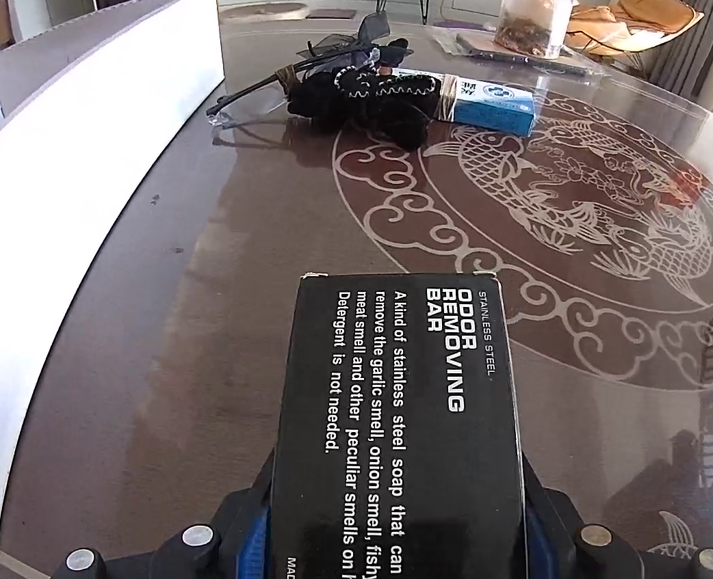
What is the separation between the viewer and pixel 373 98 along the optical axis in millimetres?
256

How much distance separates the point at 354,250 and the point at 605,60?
2.263 meters

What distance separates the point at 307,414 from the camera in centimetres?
9.8

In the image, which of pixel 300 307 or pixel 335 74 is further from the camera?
pixel 335 74

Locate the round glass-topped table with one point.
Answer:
(573,202)

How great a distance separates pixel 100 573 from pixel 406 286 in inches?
4.09

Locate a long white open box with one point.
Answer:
(27,159)

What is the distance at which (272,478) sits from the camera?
3.55 inches

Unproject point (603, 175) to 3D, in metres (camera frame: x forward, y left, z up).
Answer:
(0.268, -0.178, 0.091)

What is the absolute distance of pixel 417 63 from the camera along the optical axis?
1.265 feet

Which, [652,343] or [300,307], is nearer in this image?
[300,307]

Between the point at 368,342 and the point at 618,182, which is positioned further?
the point at 618,182

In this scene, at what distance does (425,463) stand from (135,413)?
0.413 ft

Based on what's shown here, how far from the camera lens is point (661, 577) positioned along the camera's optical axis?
5.2cm

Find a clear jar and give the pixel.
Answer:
(536, 16)

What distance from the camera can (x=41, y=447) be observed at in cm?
13.9

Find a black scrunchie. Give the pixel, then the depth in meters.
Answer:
(363,101), 0.259 meters

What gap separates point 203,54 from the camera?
304mm

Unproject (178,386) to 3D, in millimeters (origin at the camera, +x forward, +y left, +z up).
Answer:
(160, 74, -38)

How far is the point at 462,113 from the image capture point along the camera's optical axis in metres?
0.288

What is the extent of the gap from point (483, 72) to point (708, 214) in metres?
0.252
